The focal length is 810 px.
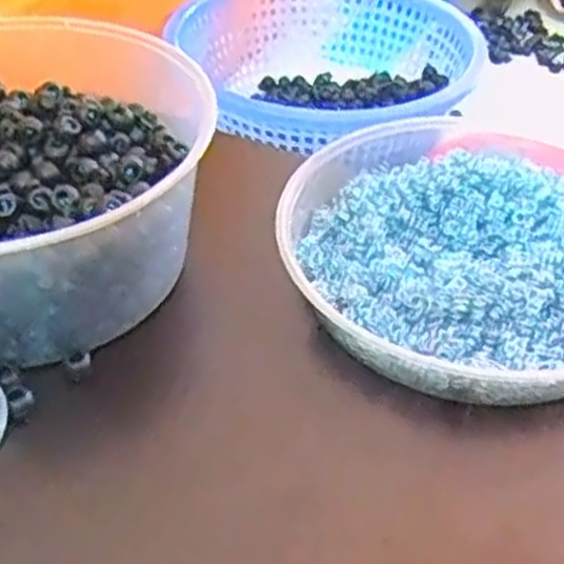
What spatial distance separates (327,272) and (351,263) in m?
0.01

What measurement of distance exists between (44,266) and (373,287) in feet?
0.55

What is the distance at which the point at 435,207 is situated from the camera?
48.1 cm

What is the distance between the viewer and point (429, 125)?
519 millimetres

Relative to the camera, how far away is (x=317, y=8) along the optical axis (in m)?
0.82

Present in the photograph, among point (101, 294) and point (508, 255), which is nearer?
point (101, 294)

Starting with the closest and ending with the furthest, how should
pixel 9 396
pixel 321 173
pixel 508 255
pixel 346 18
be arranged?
1. pixel 9 396
2. pixel 508 255
3. pixel 321 173
4. pixel 346 18

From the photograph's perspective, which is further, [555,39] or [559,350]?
[555,39]

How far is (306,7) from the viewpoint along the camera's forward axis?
819 millimetres

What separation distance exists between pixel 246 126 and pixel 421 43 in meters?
0.24

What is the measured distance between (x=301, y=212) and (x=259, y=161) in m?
0.09

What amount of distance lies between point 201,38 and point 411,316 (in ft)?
1.41

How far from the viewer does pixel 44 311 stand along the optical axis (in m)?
0.39

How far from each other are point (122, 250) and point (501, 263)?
8.15 inches

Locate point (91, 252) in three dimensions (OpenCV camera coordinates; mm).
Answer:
(-88, -14, 376)

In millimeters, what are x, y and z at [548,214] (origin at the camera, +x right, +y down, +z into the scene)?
(159, -41, 475)

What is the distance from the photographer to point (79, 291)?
0.39 metres

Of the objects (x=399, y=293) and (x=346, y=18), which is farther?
(x=346, y=18)

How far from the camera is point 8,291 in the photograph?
1.235 ft

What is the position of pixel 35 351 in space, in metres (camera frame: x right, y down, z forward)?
(-0.123, 0.035, 0.408)

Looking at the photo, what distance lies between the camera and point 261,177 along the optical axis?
552 millimetres

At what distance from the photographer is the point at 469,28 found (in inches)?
28.48

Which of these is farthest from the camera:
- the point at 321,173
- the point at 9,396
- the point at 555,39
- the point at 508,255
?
the point at 555,39
